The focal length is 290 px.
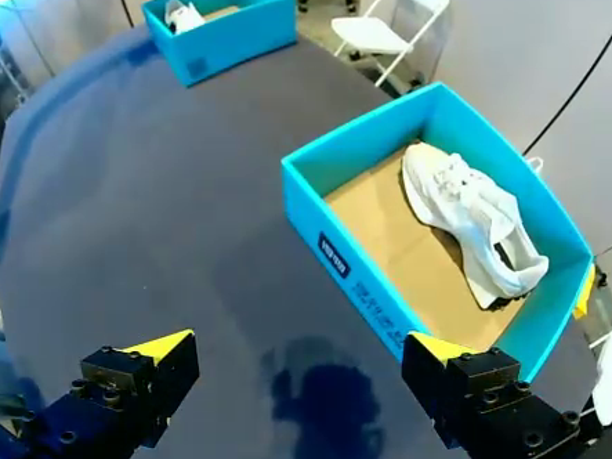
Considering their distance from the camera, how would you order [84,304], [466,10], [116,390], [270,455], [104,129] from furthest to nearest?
[466,10] > [104,129] > [84,304] > [270,455] > [116,390]

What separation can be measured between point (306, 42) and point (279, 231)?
0.530 metres

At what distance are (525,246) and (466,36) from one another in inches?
53.25

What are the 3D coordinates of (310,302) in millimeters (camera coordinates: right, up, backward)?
(6, -100, -392)

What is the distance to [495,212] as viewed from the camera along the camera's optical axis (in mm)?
346

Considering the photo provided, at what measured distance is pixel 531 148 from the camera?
1.175 metres

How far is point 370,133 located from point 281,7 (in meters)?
0.426

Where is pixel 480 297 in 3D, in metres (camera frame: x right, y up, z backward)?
(0.264, -0.103, -0.376)

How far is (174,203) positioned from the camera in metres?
0.448

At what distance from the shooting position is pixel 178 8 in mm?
590

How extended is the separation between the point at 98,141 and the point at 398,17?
1759 millimetres

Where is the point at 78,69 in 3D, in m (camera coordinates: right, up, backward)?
(-0.785, 0.555, -0.659)

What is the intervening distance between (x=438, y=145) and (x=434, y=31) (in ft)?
4.246

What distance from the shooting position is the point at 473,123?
0.375 meters

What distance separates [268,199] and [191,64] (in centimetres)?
37.1

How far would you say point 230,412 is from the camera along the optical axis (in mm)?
327

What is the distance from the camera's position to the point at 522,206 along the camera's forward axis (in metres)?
0.370

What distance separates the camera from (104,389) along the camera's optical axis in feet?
0.199

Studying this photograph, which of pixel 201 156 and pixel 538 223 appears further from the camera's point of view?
pixel 201 156

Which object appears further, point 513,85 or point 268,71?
point 513,85

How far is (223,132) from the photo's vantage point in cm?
51.0

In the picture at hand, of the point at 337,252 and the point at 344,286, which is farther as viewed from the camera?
the point at 344,286

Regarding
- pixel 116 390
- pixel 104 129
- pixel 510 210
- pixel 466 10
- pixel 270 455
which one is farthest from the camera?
pixel 466 10
